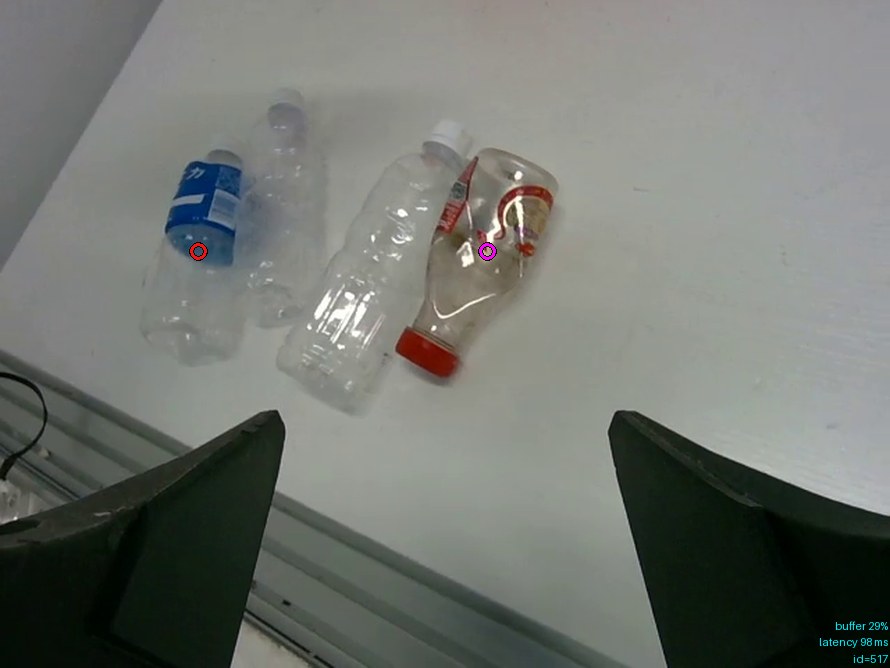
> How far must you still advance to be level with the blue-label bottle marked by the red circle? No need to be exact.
About 29 cm.
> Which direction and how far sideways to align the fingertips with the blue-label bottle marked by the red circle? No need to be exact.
Left 21 cm.
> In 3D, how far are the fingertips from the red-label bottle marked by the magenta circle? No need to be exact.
About 21 cm.
